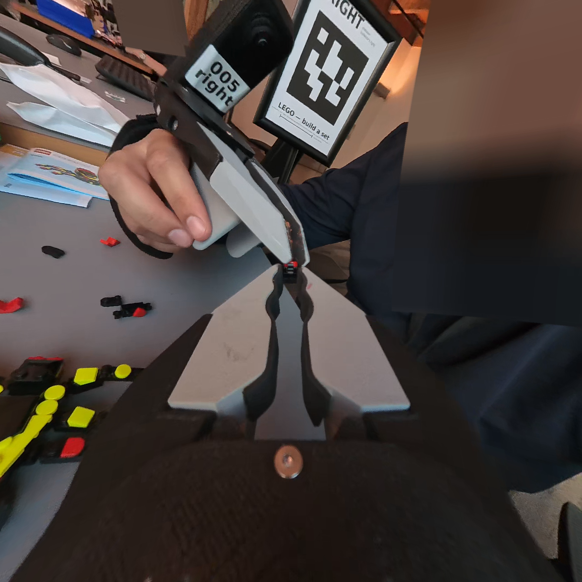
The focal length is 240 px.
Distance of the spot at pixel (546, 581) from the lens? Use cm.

Maybe 3.9 cm.

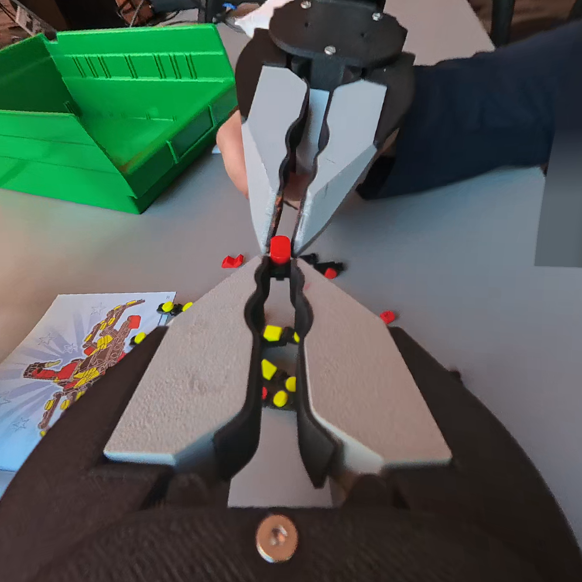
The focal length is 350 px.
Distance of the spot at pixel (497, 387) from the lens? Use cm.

Maybe 19.6 cm.

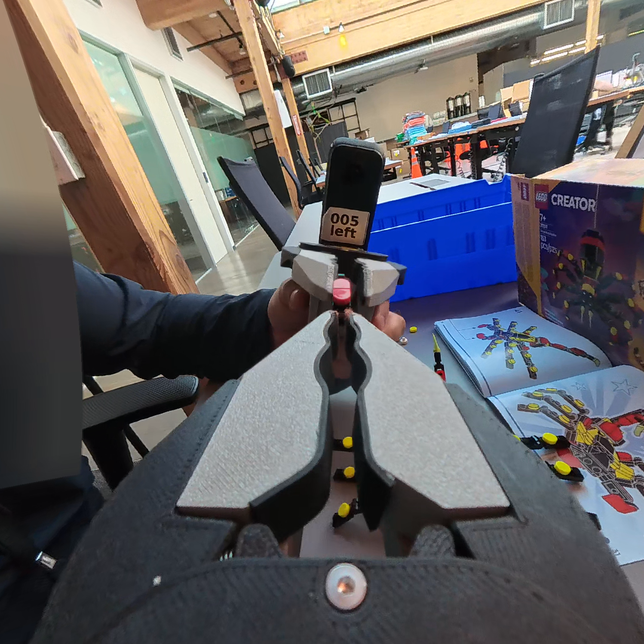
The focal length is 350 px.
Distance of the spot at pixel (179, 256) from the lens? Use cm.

Maybe 121.9 cm.

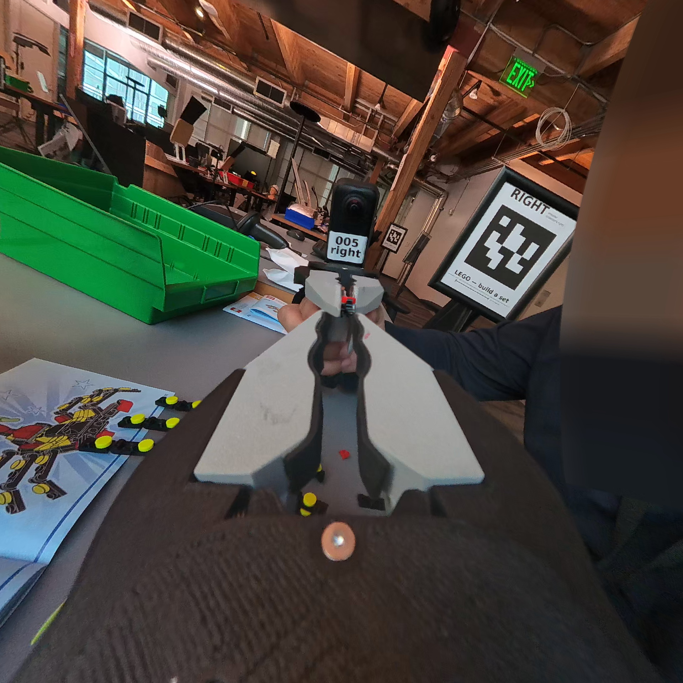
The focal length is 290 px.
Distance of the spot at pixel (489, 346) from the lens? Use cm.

Maybe 43.8 cm.

